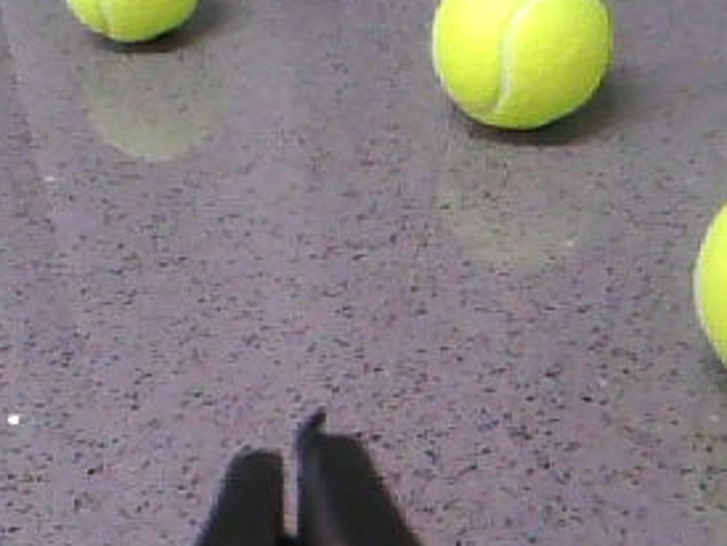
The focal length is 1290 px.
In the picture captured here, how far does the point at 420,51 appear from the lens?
57.3cm

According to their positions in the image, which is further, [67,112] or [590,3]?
[67,112]

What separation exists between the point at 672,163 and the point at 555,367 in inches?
4.98

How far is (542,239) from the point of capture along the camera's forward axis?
439 millimetres

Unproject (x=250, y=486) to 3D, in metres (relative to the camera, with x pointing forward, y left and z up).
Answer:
(0.105, 0.009, -0.017)

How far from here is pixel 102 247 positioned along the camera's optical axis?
1.498ft

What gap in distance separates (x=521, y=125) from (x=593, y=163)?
0.03 metres

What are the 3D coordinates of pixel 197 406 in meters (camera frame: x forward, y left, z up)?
(0.380, 0.048, -0.039)

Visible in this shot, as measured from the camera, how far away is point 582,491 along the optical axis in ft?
1.12

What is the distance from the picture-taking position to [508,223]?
1.472 ft

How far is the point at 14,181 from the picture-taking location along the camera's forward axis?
1.652 feet

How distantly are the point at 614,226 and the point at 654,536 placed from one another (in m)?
0.14

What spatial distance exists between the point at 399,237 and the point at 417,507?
0.13 metres

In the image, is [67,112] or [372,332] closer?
[372,332]

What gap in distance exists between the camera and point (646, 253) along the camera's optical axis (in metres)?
0.43

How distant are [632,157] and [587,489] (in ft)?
0.57

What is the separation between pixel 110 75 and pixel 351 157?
0.14m

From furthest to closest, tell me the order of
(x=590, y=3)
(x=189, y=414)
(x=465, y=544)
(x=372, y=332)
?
(x=590, y=3), (x=372, y=332), (x=189, y=414), (x=465, y=544)

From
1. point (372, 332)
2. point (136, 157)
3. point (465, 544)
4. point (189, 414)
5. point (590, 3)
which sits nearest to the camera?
point (465, 544)

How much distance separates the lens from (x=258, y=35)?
1.978 feet

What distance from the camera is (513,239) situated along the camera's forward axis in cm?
44.1

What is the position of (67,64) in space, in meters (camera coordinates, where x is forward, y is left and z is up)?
(0.595, 0.138, 0.097)

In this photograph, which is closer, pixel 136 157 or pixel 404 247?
pixel 404 247
